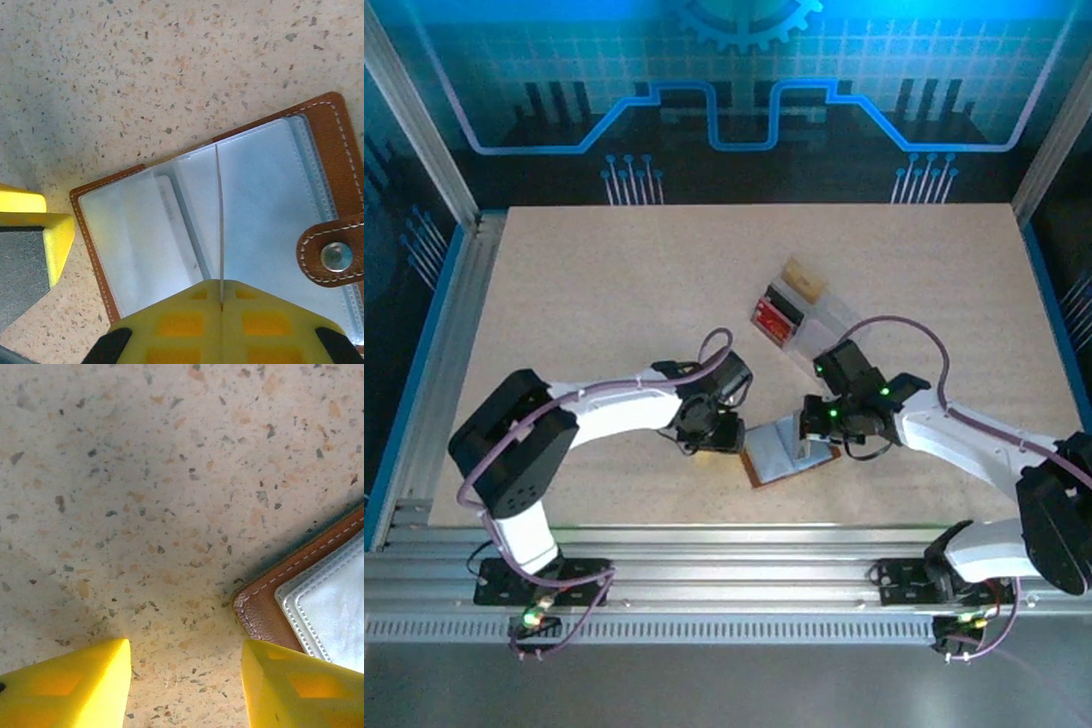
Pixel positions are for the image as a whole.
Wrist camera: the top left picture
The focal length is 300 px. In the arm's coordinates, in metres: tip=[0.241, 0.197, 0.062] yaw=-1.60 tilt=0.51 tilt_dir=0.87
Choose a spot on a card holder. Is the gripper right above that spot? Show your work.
Card holder: at (329, 136)
Where the gripper would land: (259, 250)
Offset right in the picture ≈ 0.028 m
Offset up in the picture ≈ 0.049 m
Picture right, in the arm's axes = (cos(yaw), sin(yaw)) = (cos(-1.60), sin(-1.60)) = (-0.029, -1.000)
Picture up, in the arm's axes = (-sin(yaw), cos(yaw)) = (1.000, -0.029)
Move = offset right · picture right + offset up · picture up = 0.028 · (-0.029, -1.000) + 0.049 · (1.000, -0.029) = (0.048, -0.029) m
Target = tip + move = (0.241, 0.197) + (0.048, -0.029) = (0.289, 0.168) m
Distance to move = √(0.048² + (-0.029)²) = 0.056 m
Lined up (within 0.02 m)? 0.056 ≥ 0.02, so no
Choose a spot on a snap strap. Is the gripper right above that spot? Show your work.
Snap strap: at (357, 246)
Where the gripper would land: (259, 250)
Offset right in the picture ≈ 0.039 m
Offset up in the picture ≈ 0.011 m
Picture right, in the arm's axes = (cos(yaw), sin(yaw)) = (cos(-1.60), sin(-1.60)) = (-0.029, -1.000)
Picture up, in the arm's axes = (-sin(yaw), cos(yaw)) = (1.000, -0.029)
Move = offset right · picture right + offset up · picture up = 0.039 · (-0.029, -1.000) + 0.011 · (1.000, -0.029) = (0.010, -0.039) m
Target = tip + move = (0.241, 0.197) + (0.010, -0.039) = (0.251, 0.158) m
Distance to move = √(0.010² + (-0.039)²) = 0.040 m
Lined up (within 0.02 m)? 0.040 ≥ 0.02, so no
